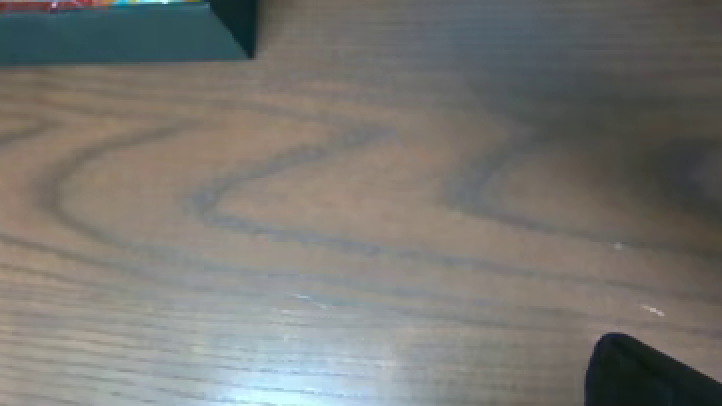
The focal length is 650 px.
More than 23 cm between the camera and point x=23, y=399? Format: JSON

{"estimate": true}

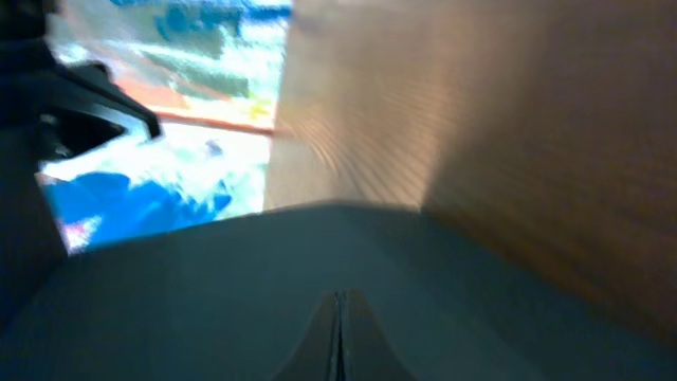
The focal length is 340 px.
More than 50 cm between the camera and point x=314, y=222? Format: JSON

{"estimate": false}

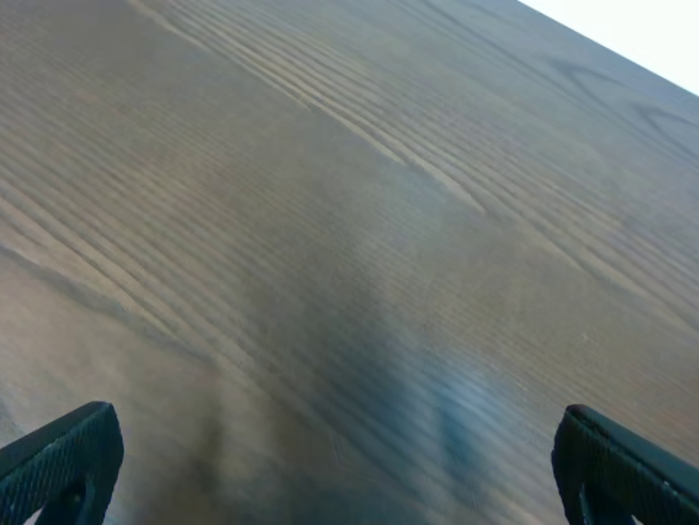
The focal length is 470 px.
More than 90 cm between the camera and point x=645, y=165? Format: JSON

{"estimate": false}

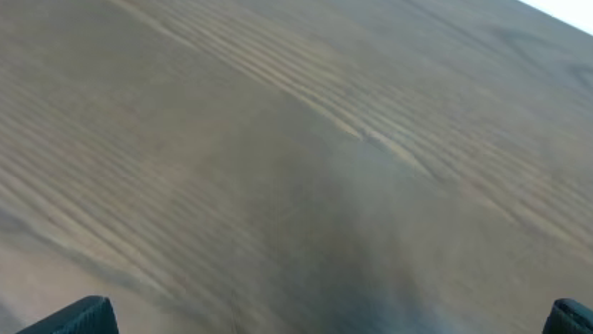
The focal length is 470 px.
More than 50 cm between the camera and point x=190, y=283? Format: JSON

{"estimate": false}

